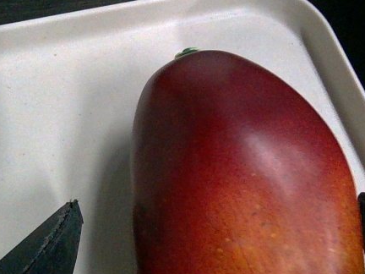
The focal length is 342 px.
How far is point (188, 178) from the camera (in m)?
0.076
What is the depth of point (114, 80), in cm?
14.4
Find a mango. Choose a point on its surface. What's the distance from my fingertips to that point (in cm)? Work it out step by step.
Where the fingertips would meet: pixel (215, 204), depth: about 10.0 cm
Mango: pixel (247, 205), depth: about 7.1 cm
Forward = object depth - fingertip depth = 7.1 - 10.0 = -2.9 cm
Right of the fingertips: about 0.4 cm
Down from the fingertips: about -0.6 cm
Total distance = sqrt(forward^2 + right^2 + down^2) = sqrt((-2.9)^2 + 0.4^2 + (-0.6)^2) = 3.0 cm
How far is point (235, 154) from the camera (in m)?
0.076
